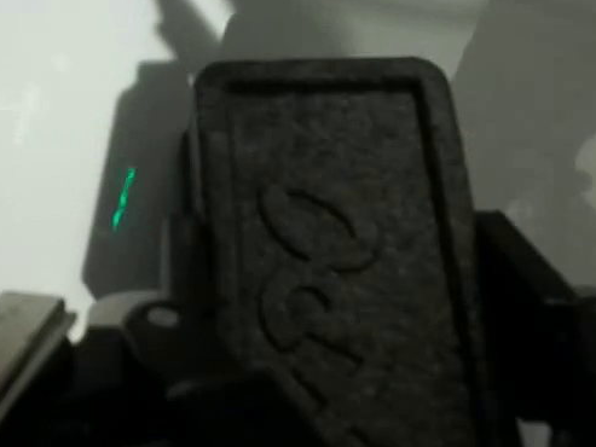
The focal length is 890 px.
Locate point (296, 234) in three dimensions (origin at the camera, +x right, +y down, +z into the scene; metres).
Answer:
(-0.001, 0.002, 0.165)

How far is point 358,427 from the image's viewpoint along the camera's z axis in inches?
5.94

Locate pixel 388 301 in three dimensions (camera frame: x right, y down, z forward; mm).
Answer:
(16, 14, 162)

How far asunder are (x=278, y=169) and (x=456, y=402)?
5.2cm

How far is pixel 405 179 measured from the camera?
0.564ft

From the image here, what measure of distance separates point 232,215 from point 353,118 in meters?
0.032

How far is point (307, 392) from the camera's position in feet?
0.507

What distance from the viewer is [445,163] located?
173mm

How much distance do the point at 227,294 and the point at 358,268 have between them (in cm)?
2.4

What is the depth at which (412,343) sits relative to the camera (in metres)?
0.158

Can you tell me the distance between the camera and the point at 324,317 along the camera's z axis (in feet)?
0.525

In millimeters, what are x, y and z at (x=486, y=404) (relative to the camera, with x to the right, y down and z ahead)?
(30, 29, 152)

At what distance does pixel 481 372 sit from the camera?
150mm

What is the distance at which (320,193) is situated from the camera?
16.8 centimetres

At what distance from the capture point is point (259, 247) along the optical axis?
0.536 ft
